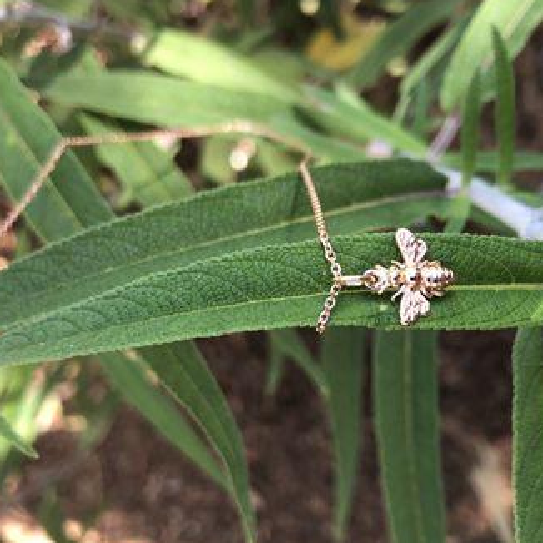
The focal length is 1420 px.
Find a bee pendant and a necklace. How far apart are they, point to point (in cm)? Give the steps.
Bee pendant: pixel (407, 278), depth ≈ 19.0 cm
Necklace: pixel (375, 282), depth ≈ 19.3 cm
Offset in the image plane ≈ 0.4 cm
Depth offset = 19.3 − 19.0 = 0.3 cm
Straight-line distance = √(offset in the image plane² + depth offset²) = √(0.4² + 0.3²) = 0.5 cm
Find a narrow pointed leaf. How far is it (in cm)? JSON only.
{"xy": [302, 295], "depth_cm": 19.1}
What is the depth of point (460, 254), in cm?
19.6
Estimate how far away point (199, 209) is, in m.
0.220
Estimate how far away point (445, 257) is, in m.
0.196
